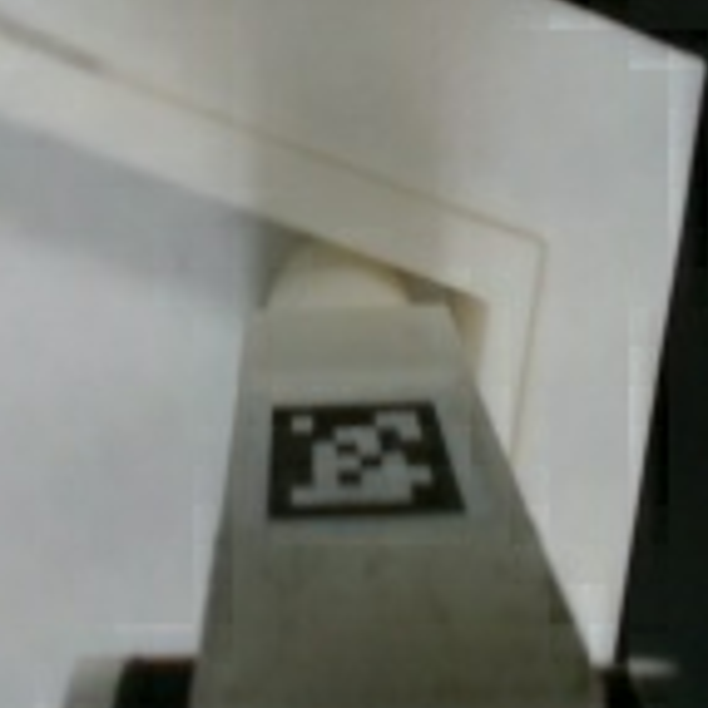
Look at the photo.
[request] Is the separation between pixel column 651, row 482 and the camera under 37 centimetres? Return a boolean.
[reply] True
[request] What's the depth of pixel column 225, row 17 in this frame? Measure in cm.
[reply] 11.5 centimetres.
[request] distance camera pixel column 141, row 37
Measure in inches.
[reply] 4.5 inches.
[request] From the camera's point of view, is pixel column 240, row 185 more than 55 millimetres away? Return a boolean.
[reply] True
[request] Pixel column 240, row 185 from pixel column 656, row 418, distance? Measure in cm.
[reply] 9.1 centimetres.
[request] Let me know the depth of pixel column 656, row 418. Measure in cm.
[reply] 16.1 centimetres.
